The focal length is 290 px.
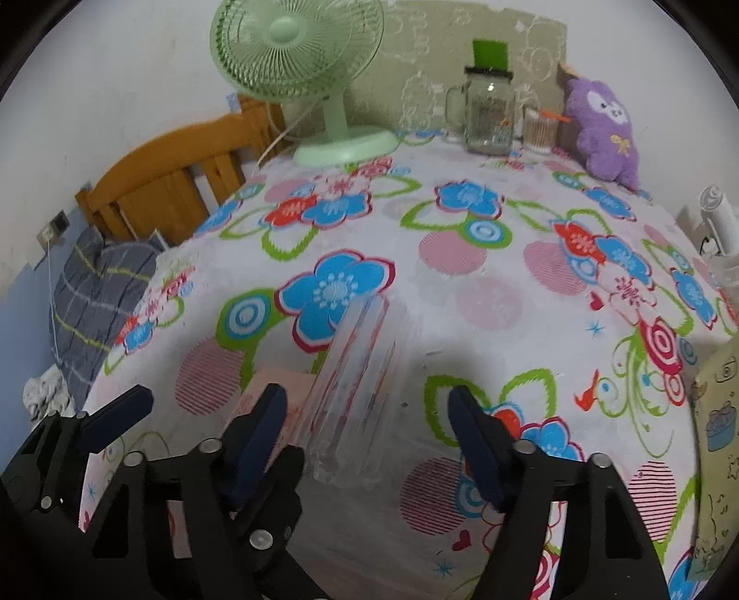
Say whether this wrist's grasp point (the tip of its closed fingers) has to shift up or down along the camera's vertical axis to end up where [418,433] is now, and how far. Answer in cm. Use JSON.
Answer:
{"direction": "down", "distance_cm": 2.0}

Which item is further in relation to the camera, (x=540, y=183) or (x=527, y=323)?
(x=540, y=183)

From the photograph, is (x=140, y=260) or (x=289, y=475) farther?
(x=140, y=260)

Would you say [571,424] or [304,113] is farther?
[304,113]

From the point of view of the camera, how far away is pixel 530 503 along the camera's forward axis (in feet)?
0.16

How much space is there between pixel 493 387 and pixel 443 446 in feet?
0.14

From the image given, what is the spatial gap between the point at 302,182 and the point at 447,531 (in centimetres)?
37.8

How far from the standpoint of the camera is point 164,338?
0.621 ft

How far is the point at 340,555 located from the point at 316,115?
620 mm

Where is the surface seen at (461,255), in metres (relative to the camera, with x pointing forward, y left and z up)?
(0.204, -0.072, 0.046)

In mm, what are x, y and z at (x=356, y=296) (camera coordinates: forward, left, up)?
(189, 7, 14)

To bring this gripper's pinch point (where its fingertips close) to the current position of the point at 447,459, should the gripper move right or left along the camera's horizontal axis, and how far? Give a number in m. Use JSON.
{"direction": "right", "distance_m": 0.036}

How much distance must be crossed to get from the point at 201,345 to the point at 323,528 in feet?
0.48

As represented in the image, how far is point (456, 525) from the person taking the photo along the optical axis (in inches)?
3.77

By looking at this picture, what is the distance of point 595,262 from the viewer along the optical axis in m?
0.18

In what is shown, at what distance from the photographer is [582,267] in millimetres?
182

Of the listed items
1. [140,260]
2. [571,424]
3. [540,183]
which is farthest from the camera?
[140,260]

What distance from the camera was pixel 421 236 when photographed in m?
0.22

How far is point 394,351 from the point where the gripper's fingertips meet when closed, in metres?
0.04

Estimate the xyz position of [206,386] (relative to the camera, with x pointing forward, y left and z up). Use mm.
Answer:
(158, 102, -45)

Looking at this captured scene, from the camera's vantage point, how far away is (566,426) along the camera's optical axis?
0.11 metres

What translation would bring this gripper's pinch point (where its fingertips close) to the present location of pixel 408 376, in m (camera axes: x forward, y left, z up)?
(0.019, -0.021, 0.004)

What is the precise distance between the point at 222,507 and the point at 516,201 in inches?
12.84

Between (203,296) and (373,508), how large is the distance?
0.21m

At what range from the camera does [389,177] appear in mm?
308

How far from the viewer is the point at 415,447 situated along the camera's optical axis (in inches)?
4.84

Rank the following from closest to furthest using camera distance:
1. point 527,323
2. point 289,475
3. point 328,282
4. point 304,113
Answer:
1. point 289,475
2. point 527,323
3. point 328,282
4. point 304,113
